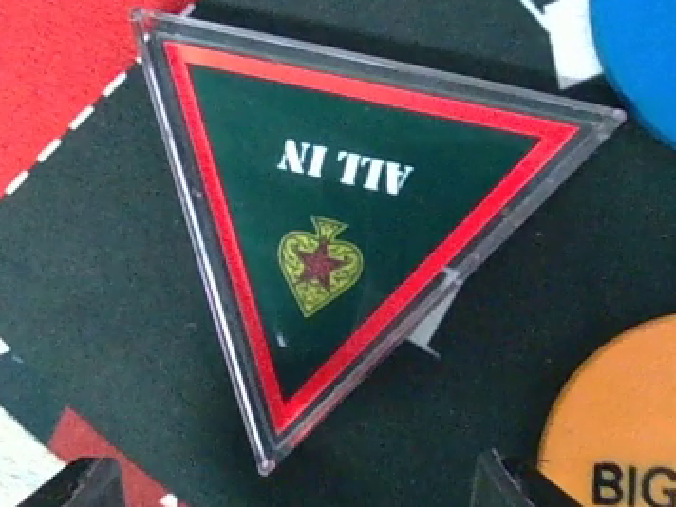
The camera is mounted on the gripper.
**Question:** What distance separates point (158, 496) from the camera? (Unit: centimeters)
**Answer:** 11.7 cm.

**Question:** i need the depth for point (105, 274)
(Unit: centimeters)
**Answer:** 11.6 cm.

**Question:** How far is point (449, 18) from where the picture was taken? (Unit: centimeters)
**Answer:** 10.9 cm.

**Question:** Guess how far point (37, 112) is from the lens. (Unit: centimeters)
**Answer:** 11.6 cm.

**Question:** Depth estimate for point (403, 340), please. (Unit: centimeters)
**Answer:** 11.2 cm.

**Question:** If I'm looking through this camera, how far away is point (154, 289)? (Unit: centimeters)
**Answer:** 11.5 cm.

